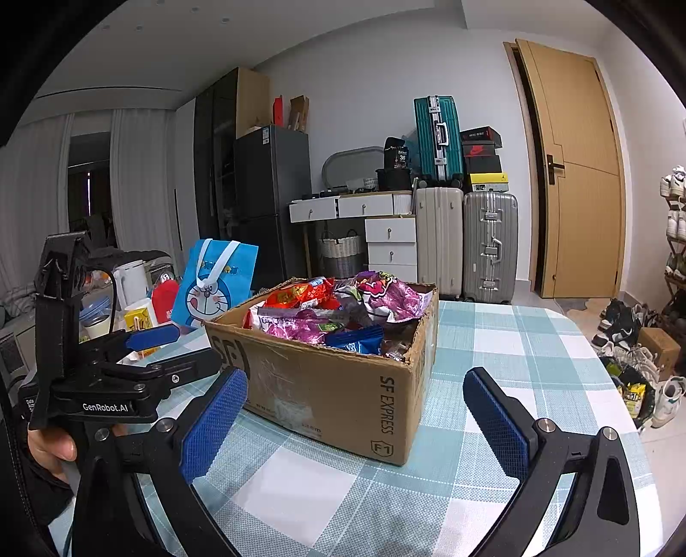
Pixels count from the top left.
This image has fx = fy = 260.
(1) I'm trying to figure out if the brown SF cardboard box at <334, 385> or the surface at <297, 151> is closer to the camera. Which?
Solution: The brown SF cardboard box at <334, 385>
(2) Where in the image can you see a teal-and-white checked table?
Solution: <505, 343>
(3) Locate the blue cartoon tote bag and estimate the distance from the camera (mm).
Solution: <215, 287>, 657 millimeters
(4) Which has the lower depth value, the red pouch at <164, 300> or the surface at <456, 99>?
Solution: The red pouch at <164, 300>
